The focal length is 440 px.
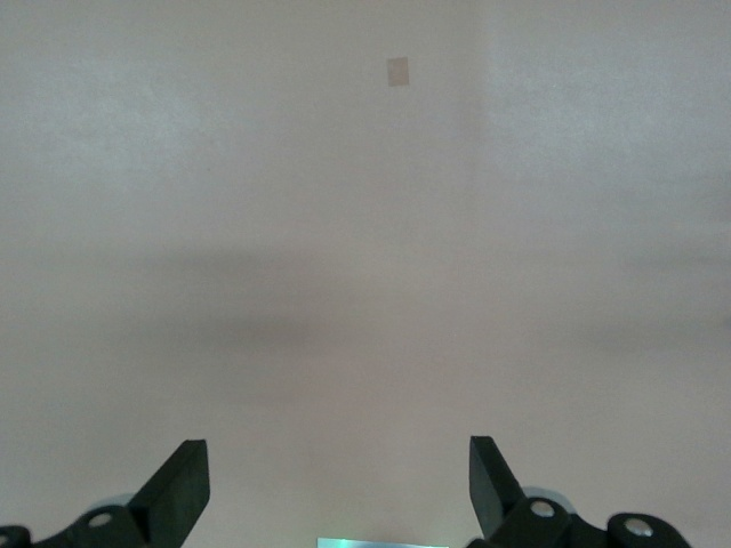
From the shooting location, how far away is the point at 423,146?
51.6 cm

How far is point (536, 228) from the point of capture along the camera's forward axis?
52.8cm

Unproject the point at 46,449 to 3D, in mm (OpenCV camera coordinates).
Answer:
(-473, 250, 643)

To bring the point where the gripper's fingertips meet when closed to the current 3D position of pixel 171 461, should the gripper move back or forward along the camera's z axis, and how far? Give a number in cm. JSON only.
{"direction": "back", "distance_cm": 3.1}

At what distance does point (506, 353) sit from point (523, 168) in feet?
0.75

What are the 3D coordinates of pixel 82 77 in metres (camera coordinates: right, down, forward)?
(-0.342, -0.242, 0.524)

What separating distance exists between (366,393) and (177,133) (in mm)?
403

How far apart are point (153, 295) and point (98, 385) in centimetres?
16.3

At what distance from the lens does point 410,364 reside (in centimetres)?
57.6

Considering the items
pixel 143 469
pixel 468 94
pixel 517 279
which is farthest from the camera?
pixel 143 469

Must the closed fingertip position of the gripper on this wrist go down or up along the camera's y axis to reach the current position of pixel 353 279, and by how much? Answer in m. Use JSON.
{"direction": "up", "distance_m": 0.062}

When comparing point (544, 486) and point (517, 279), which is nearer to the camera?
point (517, 279)

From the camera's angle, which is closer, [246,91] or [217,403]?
[246,91]

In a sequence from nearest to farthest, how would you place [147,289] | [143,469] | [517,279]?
[517,279] → [147,289] → [143,469]

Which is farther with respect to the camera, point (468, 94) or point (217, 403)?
point (217, 403)

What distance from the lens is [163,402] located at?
613mm

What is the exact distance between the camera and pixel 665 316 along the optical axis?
1.771ft

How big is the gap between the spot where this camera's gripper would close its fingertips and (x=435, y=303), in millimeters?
404

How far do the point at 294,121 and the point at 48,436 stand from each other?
573 millimetres

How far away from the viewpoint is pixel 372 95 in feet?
1.66

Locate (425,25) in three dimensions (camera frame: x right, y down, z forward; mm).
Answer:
(63, -281, 487)

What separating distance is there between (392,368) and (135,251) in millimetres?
365

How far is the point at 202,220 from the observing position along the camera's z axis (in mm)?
553

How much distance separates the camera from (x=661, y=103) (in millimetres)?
488

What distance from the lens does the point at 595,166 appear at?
50.8cm

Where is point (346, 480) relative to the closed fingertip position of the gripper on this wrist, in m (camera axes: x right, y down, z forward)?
(-0.021, 0.221, 0.455)

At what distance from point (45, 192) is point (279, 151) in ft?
1.02
